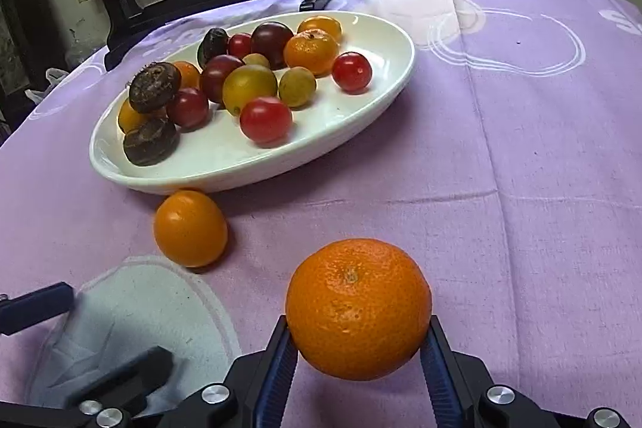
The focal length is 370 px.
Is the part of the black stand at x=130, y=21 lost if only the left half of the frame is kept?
No.
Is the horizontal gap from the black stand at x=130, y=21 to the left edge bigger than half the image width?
No.
